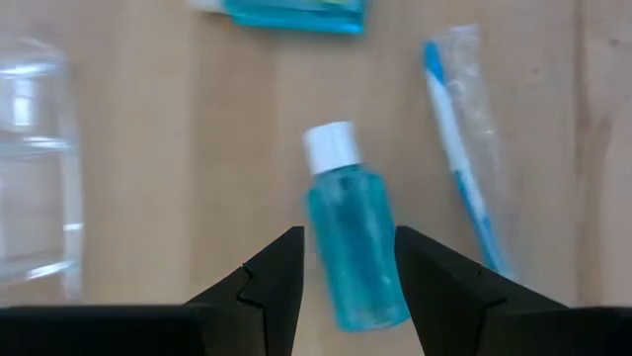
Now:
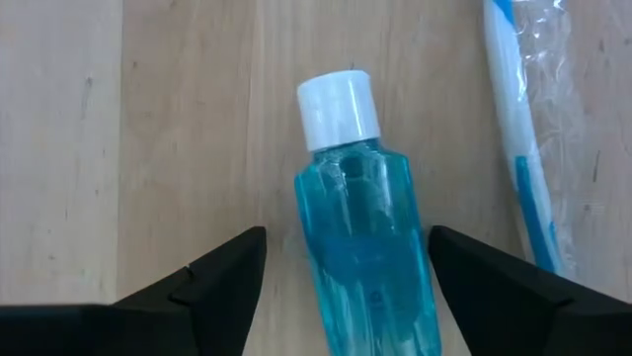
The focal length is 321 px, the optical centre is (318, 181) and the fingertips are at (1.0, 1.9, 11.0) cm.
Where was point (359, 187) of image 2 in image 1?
[348, 199]
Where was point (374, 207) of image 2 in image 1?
[357, 210]
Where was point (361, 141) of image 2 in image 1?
[347, 166]
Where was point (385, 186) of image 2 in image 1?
[363, 195]
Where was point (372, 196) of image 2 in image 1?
[355, 202]
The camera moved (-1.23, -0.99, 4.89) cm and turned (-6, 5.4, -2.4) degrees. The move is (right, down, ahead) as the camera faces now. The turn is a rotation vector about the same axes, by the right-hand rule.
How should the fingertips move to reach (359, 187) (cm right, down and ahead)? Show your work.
Match in image 1: (348, 199)
Lens distortion: small
Corrected for the turn = (348, 199) rotated by (6, -5.4, 2.4) degrees = (318, 166)
Parallax in x = 318 − 359 = -41 px
Pixels from centre = 318 − 318 = 0 px
Depth = (focal length × move right − pixels from centre × move ahead) / parallax = (321 × (-1.23) − 0 × 4.89) / (-41) = (-394.83 − 0) / (-41) = -394.83 / (-41) = 9.6 cm
Right of the camera = (x − centre x) × depth / focal length = (359 − 318) × 9.6 / 321 = 1.2 cm
Down from the camera = (y − centre y) × depth / focal length = (187 − 181) × 9.6 / 321 = 0.2 cm
From the fingertips = (right, down, depth) − fingertips = (1.2, 0.2, 9.6) − (1.0, 1.9, 11.0) = (0.2, -1.7, -1.4) cm
Between the fingers? no
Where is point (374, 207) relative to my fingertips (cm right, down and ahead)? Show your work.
Match in image 1: (357, 210)
Lens distortion: small
Corrected for the turn = (357, 210) rotated by (6, -5.4, 2.4) degrees = (326, 177)
Parallax in x = 326 − 374 = -48 px
Pixels from centre = 326 − 318 = 8 px
Depth = (focal length × move right − pixels from centre × move ahead) / parallax = (321 × (-1.23) − 8 × 4.89) / (-48) = (-394.83 − 39.12) / (-48) = -433.95 / (-48) = 9.0 cm
Right of the camera = (x − centre x) × depth / focal length = (374 − 318) × 9.0 / 321 = 1.6 cm
Down from the camera = (y − centre y) × depth / focal length = (207 − 181) × 9.0 / 321 = 0.7 cm
From the fingertips = (right, down, depth) − fingertips = (1.6, 0.7, 9.0) − (1.0, 1.9, 11.0) = (0.6, -1.2, -2.0) cm
Between the fingers? maybe
